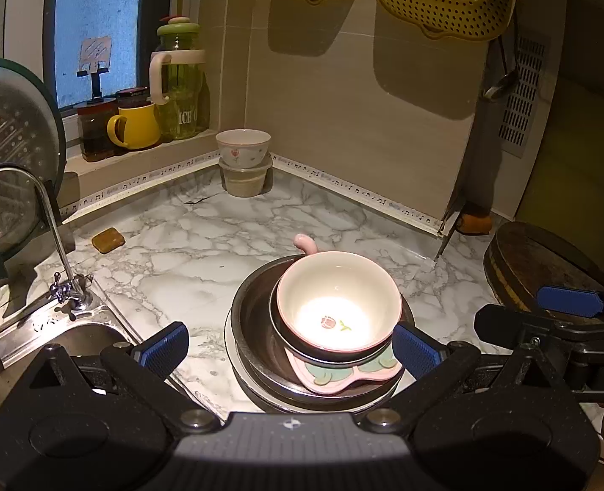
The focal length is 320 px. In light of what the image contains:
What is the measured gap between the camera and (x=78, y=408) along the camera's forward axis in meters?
0.050

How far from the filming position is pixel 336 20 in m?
0.468

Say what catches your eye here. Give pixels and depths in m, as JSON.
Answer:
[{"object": "yellow mug", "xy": [136, 125], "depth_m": 0.494}, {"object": "large steel bowl", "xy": [251, 326], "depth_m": 0.306}]

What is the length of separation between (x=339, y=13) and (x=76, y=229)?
23.89 inches

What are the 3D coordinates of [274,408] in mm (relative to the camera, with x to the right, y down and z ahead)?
(-24, 152, 268)

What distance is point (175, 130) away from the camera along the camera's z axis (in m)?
0.572

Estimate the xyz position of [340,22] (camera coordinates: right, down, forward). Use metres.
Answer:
(0.073, -0.402, 0.465)

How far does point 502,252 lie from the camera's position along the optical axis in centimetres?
49.3

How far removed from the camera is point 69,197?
43.0 centimetres

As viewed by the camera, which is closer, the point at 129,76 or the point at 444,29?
the point at 444,29

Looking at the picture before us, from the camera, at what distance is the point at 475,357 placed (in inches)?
3.26

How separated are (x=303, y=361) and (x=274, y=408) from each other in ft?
0.203

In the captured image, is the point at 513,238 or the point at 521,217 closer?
the point at 513,238

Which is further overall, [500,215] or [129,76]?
[500,215]

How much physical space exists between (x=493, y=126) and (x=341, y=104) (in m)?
0.362

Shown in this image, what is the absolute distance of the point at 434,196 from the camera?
0.515 metres

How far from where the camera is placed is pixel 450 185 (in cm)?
49.0

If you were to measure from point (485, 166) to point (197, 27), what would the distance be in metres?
0.692
